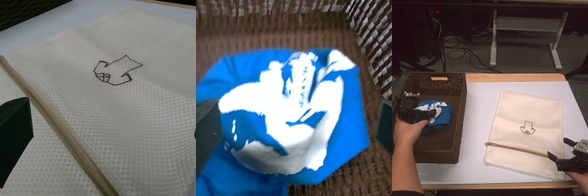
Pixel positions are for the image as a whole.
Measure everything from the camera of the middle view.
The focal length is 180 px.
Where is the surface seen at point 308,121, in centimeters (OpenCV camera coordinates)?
(0.9, 1.6, 12.0)

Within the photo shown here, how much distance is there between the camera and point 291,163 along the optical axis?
0.119 meters

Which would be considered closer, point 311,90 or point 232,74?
point 311,90

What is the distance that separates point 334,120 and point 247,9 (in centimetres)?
21.1

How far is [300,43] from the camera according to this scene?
0.838 feet

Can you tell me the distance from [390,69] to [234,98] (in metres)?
0.185

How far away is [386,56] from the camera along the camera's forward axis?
220 millimetres

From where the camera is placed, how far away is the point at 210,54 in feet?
0.746

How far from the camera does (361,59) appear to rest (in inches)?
10.15

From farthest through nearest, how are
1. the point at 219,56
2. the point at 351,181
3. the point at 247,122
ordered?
1. the point at 219,56
2. the point at 351,181
3. the point at 247,122

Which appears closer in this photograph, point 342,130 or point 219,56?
point 342,130

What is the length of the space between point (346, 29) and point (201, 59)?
21.6 centimetres

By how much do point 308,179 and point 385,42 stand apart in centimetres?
18.3

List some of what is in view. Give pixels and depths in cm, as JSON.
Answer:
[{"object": "blue cloth", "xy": [288, 118], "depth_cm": 12.1}]

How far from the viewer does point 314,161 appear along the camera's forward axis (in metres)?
0.136

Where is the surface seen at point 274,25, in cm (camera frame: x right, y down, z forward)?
(-3.0, -10.8, 26.3)

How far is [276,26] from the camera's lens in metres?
0.263

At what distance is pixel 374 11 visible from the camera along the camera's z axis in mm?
231
